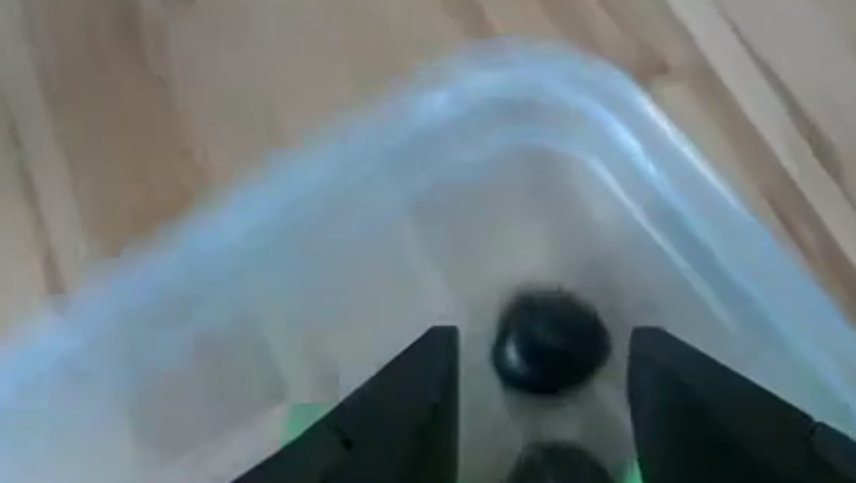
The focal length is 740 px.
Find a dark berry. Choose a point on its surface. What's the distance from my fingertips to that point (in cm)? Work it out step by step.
Where the fingertips would meet: at (559, 366), depth ~ 11.0 cm
Dark berry: at (549, 342), depth ~ 16.3 cm
Forward = object depth - fingertip depth = 16.3 - 11.0 = 5.3 cm
Right of the fingertips ~ 0.3 cm
Down from the fingertips ~ 0.4 cm
Distance = sqrt(forward**2 + right**2 + down**2) = sqrt(5.3**2 + 0.3**2 + 0.4**2) = 5.3 cm
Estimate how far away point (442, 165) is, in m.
0.193
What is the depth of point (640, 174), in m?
0.187
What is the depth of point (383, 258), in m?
0.186
